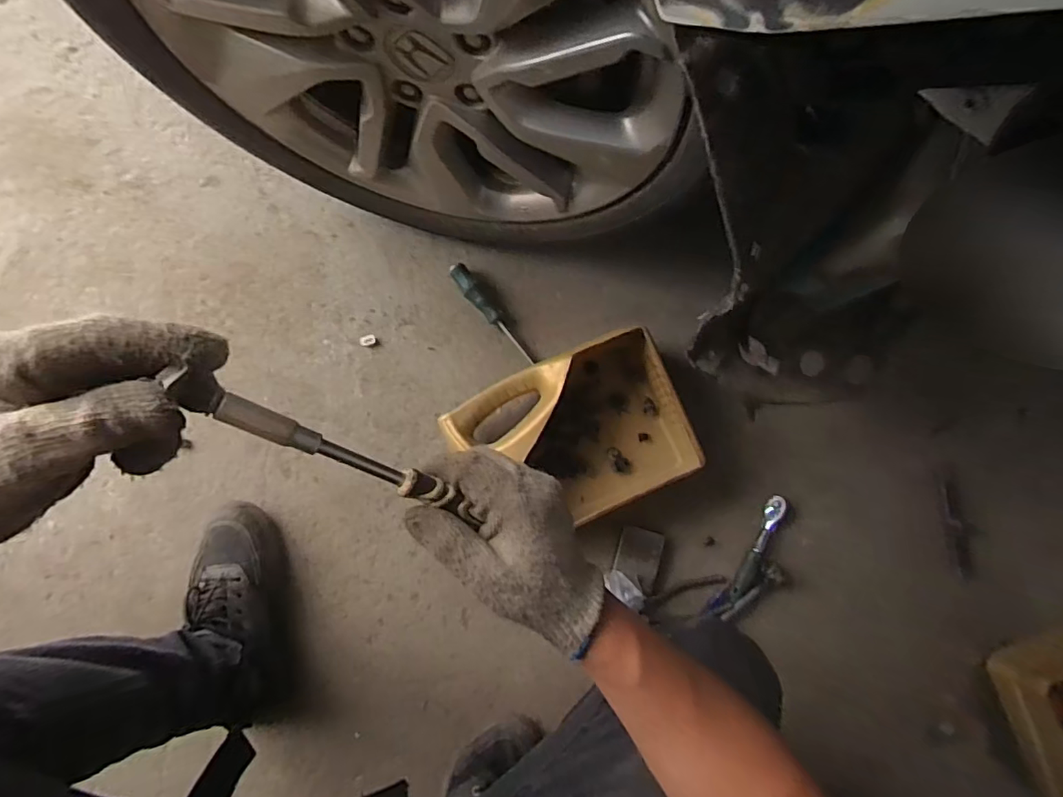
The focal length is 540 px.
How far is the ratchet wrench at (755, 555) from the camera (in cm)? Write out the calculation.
Edge pixels: (782, 496), (735, 602)
Real size across the line of sight ≈ 16.0 cm
Size in pixels = √((782 − 735)² + (602 − 496)²) = 116 px
Depth = focal length × real size ÷ size in pixels = 540 × 16.0 ÷ 116 = 74.5 cm
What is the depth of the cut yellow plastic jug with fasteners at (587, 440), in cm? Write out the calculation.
Edge pixels: (451, 448), (657, 350)
Real size across the line of sight ≈ 30.0 cm
Size in pixels = √((657 − 451)² + (448 − 350)²) = 228 px
Depth = focal length × real size ÷ size in pixels = 540 × 30.0 ÷ 228 = 71.1 cm
